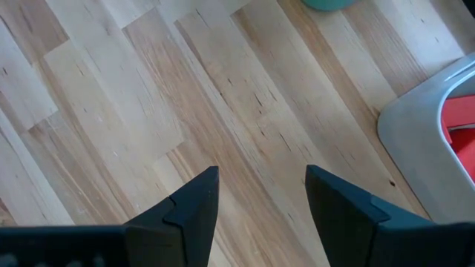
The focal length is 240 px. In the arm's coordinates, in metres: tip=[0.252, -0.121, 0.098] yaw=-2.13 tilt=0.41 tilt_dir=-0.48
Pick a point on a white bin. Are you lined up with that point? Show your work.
White bin: at (415, 127)
Going straight down, the gripper lands at: (257, 160)
Offset right in the picture: about 0.104 m
Offset up in the picture: about 0.026 m
Picture right, in the arm's axes = (cos(yaw), sin(yaw)) = (cos(-2.13), sin(-2.13)) = (-0.531, -0.848)
Picture up, in the arm's axes = (-sin(yaw), cos(yaw)) = (0.848, -0.531)
Move = offset right * picture right + offset up * picture up = 0.104 * (-0.531, -0.848) + 0.026 * (0.848, -0.531) = (-0.033, -0.102) m
Target = tip + move = (0.252, -0.121) + (-0.033, -0.102) = (0.219, -0.223) m
Length of the move = sqrt((-0.033)^2 + (-0.102)^2) = 0.107 m
Lined up (within 0.02 m)? 0.107 >= 0.02, so no
